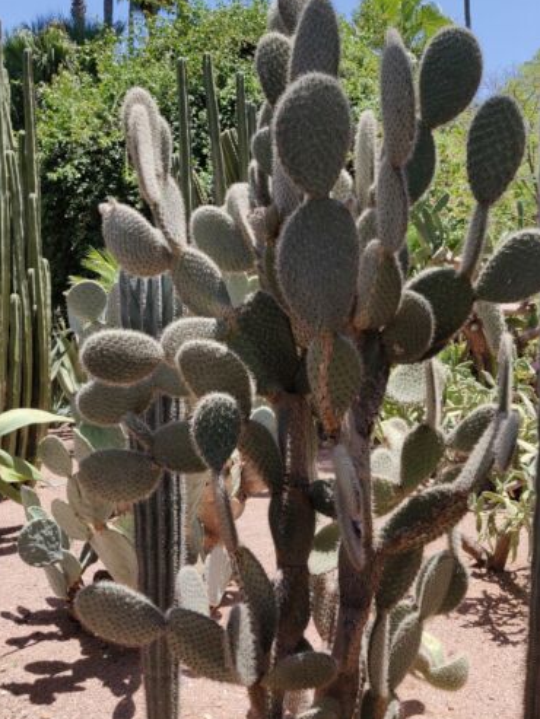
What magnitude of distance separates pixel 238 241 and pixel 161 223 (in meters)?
0.23

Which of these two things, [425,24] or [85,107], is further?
[425,24]

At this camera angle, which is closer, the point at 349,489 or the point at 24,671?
the point at 349,489

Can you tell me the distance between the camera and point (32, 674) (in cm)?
282

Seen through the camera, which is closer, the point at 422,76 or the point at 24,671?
the point at 422,76

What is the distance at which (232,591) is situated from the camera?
11.5 feet

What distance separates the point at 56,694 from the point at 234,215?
160 centimetres

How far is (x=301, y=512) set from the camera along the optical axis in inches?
72.7

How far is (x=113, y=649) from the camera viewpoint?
3024 millimetres

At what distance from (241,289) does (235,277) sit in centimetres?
5

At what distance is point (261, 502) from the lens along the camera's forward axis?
4981 millimetres

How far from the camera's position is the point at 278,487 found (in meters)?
1.85

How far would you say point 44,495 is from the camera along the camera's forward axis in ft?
16.4

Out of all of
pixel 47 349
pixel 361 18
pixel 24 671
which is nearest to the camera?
pixel 24 671

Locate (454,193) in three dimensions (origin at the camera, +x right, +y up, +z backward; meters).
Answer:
(2.25, 2.03, -10.47)

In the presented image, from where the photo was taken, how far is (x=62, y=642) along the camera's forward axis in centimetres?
307

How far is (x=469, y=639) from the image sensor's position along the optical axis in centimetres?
321

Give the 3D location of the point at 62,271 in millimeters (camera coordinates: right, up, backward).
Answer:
(-2664, 1126, -11212)

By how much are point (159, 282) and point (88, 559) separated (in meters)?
1.42

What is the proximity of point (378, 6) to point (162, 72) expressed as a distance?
14.9 ft

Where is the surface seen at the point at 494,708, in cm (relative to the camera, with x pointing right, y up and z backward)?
(68, -106, -265)

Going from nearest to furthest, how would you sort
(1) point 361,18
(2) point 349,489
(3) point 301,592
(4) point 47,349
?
(2) point 349,489 → (3) point 301,592 → (4) point 47,349 → (1) point 361,18

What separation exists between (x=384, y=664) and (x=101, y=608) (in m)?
0.63
